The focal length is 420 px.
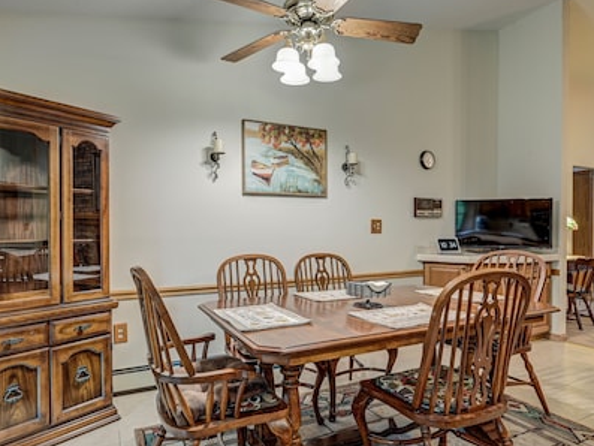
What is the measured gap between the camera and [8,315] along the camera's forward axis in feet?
6.73

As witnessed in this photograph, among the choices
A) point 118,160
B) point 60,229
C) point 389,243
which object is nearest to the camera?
point 60,229

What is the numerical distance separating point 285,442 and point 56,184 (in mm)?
1808

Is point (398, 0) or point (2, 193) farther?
point (398, 0)

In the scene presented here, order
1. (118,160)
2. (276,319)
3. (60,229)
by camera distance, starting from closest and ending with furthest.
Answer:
(276,319), (60,229), (118,160)

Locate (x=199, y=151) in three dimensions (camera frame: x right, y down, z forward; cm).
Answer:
(-76, -55, 324)

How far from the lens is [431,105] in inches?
174

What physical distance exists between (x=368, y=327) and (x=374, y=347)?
0.44 feet

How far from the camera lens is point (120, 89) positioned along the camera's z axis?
2965 mm

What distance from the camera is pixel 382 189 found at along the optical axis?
4152 mm

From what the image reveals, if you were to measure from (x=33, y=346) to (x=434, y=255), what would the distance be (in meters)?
3.48

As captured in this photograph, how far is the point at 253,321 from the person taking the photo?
187 cm

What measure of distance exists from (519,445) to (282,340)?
153 centimetres

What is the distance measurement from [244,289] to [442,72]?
318cm

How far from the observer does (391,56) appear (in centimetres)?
416

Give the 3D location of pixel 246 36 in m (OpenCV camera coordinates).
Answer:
(-0.42, -1.52, 3.42)

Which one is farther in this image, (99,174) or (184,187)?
(184,187)

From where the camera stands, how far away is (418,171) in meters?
4.35

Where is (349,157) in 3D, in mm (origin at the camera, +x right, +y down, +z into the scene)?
(479, -599, 3878)

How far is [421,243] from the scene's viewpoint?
4375mm

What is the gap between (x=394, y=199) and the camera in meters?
4.22

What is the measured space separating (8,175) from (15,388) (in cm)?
112
